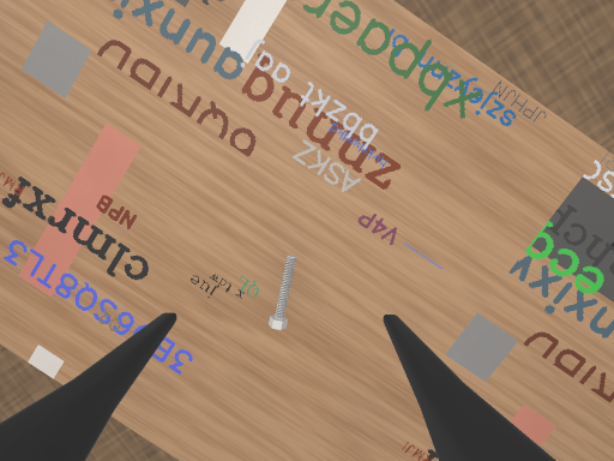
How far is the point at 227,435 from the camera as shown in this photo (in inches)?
8.40

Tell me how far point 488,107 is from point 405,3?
0.06 m

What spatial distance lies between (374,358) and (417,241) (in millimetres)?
63

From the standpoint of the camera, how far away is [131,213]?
20.1 centimetres

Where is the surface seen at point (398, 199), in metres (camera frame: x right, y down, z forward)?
(0.044, -0.015, 0.194)

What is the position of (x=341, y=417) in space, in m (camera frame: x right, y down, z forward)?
(0.018, 0.097, 0.209)

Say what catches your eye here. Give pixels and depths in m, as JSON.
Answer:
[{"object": "bolt", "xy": [283, 295], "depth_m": 0.197}]

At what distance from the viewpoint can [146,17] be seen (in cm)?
18.9

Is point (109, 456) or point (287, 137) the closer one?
point (287, 137)

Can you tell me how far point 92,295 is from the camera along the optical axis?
8.17 inches

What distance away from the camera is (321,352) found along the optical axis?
0.20 m

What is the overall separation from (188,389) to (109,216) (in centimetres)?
9.8

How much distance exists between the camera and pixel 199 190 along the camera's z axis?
0.20 m

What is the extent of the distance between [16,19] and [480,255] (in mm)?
249

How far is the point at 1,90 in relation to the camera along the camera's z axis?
0.20 m

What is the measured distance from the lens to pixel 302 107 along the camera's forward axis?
0.625 ft
